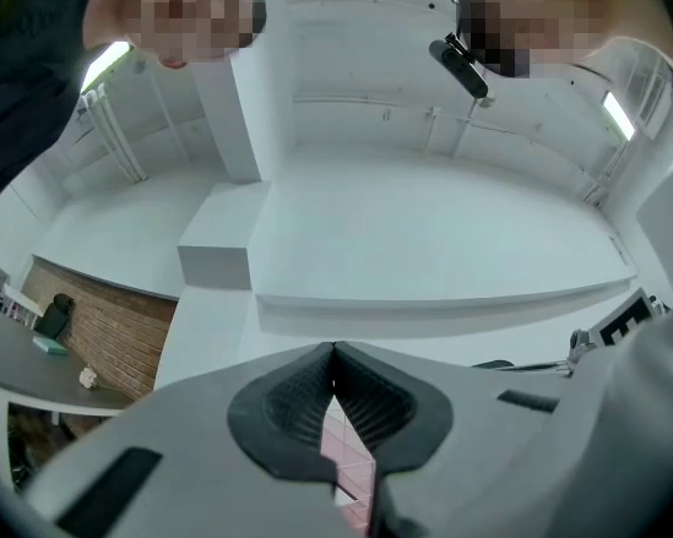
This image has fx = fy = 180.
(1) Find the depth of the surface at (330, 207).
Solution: Approx. 114.0 cm
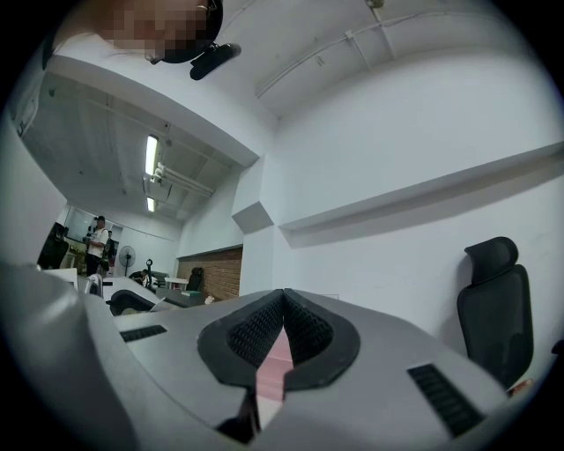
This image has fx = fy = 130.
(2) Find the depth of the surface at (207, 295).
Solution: Approx. 165.8 cm
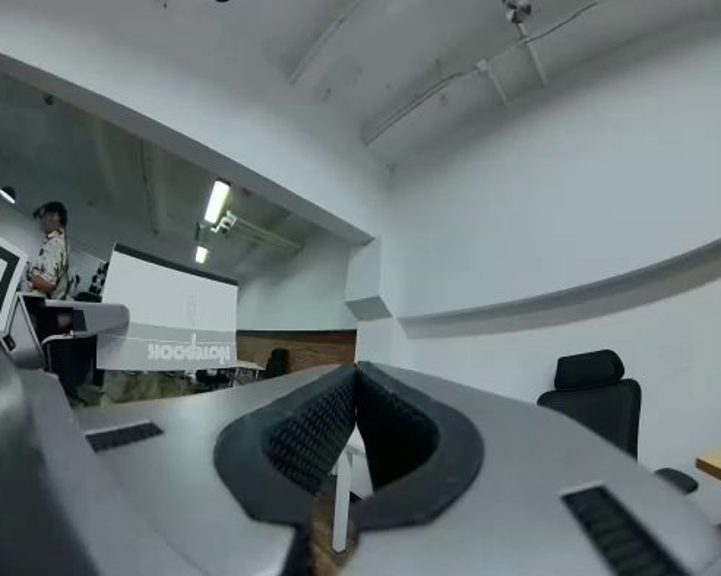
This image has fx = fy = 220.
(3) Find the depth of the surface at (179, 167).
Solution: Approx. 256.8 cm
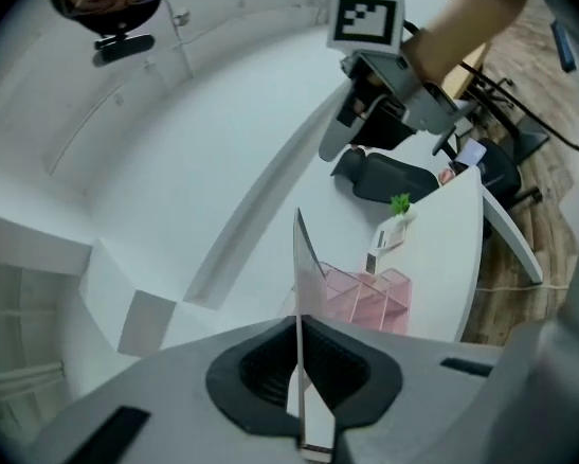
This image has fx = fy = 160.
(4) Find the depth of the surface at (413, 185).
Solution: Approx. 84.3 cm
